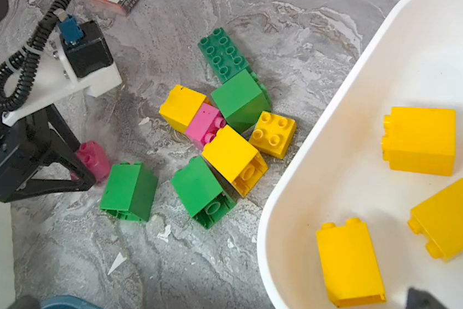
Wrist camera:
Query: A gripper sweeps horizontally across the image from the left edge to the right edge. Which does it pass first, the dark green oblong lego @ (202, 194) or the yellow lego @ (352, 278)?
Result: the dark green oblong lego
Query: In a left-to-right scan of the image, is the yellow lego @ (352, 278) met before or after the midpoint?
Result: after
